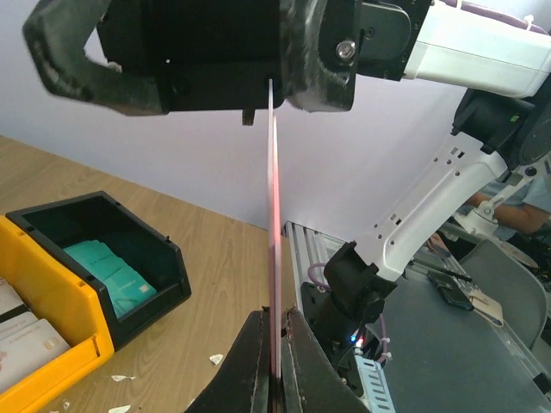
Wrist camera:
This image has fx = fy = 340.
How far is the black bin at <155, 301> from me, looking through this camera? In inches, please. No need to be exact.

Close to 15 inches.

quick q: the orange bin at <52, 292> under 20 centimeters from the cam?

no

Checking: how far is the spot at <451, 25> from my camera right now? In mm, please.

I'd say 251 millimeters.

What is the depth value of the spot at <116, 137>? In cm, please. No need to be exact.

The depth is 65 centimeters.

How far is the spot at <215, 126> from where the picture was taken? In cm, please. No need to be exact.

65 centimeters or so.

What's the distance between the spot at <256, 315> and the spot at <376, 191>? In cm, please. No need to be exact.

Straight line: 70 centimeters.

